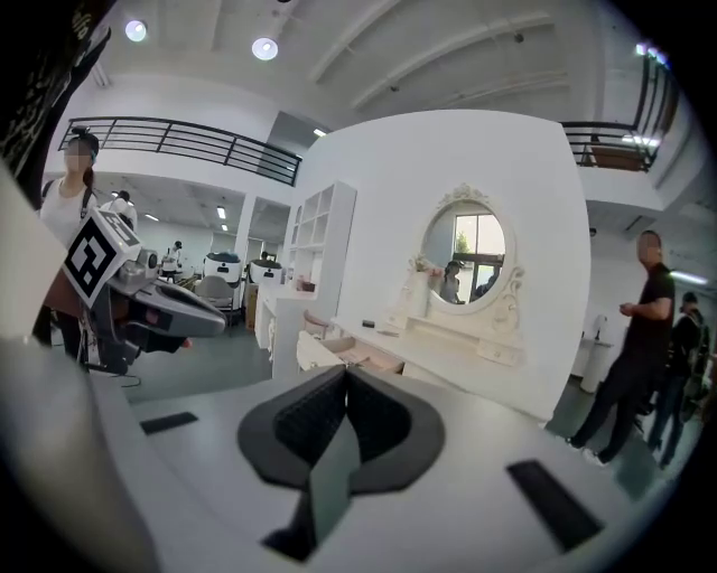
distance from camera to pixel (483, 292)	713 mm
camera depth of pixel (381, 153)	1331 mm
camera proximity pixel (391, 233) vs pixel (366, 175)	pixel (391, 233)
pixel (416, 366) z distance from camera	539 mm
pixel (403, 318) distance to camera	906 mm
pixel (225, 383) depth value	1087 mm
